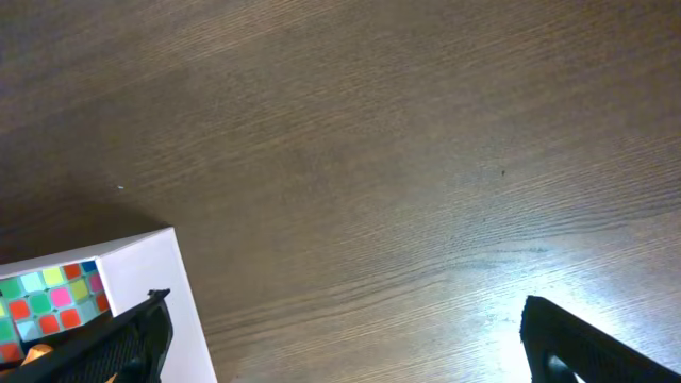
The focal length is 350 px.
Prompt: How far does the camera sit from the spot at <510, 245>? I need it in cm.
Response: approximately 32.5 centimetres

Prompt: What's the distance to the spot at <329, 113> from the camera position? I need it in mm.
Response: approximately 319 millimetres

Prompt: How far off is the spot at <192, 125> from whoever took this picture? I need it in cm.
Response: approximately 32.4 centimetres

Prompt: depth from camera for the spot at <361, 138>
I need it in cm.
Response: approximately 32.0 centimetres

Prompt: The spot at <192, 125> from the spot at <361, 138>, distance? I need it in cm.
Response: approximately 15.9 centimetres

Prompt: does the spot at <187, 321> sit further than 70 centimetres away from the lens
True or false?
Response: false

